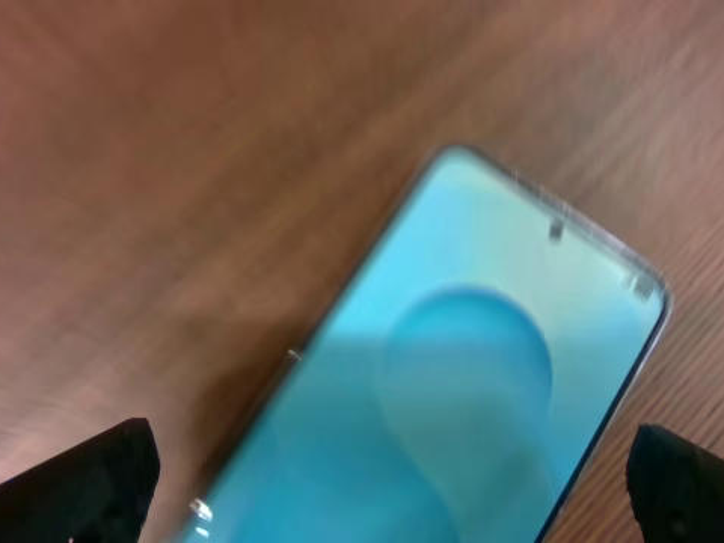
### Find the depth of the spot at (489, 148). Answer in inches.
4.9 in

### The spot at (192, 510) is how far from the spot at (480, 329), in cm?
7.9 cm

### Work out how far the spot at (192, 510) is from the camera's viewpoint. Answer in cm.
11.4 cm

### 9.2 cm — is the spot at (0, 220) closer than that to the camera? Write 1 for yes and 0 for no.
0

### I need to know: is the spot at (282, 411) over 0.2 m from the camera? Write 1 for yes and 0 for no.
0

